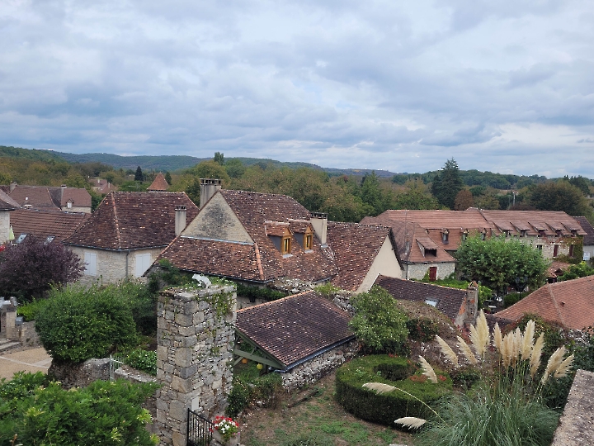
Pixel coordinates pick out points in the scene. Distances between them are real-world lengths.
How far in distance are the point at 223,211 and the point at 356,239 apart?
716cm

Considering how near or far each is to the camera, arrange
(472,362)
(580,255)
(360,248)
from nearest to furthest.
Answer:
(472,362) < (360,248) < (580,255)

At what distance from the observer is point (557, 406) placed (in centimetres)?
760

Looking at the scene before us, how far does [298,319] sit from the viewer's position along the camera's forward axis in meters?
14.3

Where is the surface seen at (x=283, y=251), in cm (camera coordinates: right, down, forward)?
(-62, 130, 2018)

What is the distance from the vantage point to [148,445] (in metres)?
6.41

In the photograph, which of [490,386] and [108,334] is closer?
[490,386]

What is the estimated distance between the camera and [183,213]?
74.2 ft

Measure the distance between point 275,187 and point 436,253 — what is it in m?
20.5

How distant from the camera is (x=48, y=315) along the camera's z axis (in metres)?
13.0

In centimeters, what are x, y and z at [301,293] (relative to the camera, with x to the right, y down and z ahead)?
(17, 260, 1628)

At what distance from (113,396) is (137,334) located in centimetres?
1021

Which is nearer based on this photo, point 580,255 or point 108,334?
point 108,334

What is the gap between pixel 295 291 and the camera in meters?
17.1

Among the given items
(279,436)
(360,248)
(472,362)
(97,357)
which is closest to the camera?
(472,362)

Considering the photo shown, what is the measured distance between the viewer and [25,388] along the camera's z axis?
22.8 ft

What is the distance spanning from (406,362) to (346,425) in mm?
3184

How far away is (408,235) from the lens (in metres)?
37.7

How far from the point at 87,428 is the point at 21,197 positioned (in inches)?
2378

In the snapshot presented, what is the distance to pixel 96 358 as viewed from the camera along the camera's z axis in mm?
13002

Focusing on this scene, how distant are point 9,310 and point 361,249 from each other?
1562cm

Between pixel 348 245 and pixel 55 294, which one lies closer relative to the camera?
pixel 55 294

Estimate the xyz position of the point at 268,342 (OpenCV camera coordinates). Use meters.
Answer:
(-0.81, 3.40, 12.57)
